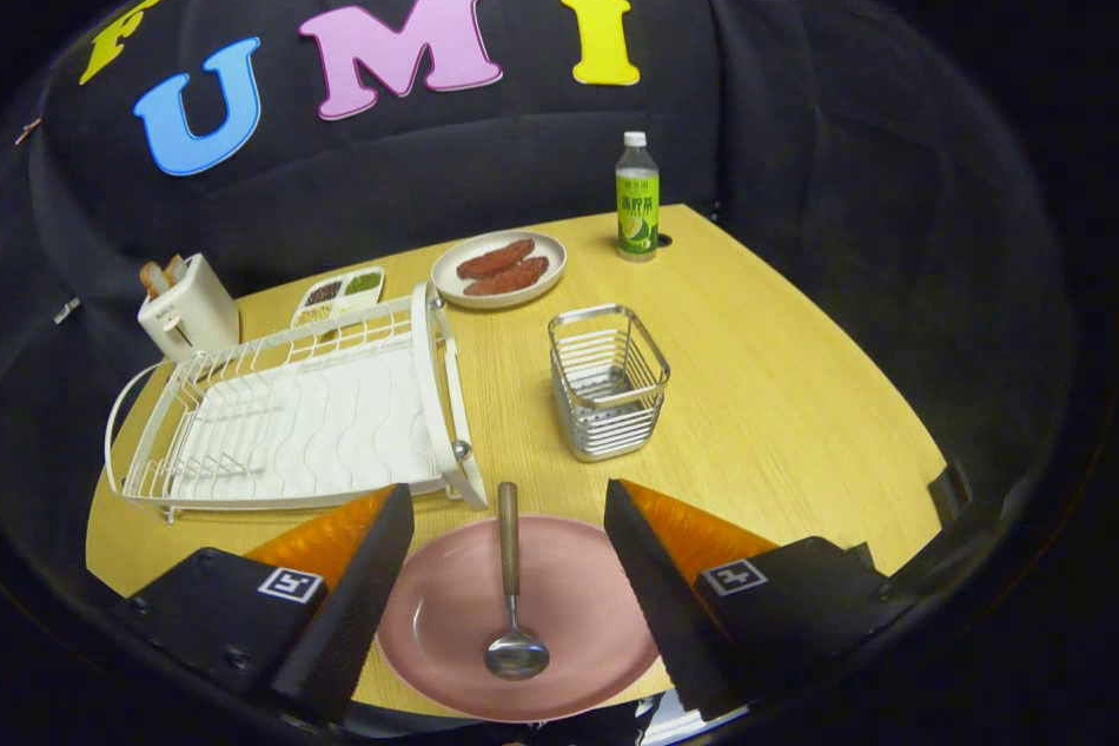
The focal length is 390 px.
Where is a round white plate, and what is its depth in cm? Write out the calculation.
Position in the image: (483, 243)
Opposite edges: (433, 281), (565, 258)
Apparent size = √((565 − 433)² + (281 − 258)²) = 134 px
Physical size ≈ 19.0 cm
Depth = focal length × physical size / apparent size = 390 × 19.0 / 134 = 55.3 cm
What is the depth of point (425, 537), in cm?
26.2
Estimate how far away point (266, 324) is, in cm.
56.3
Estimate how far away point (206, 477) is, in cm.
32.5
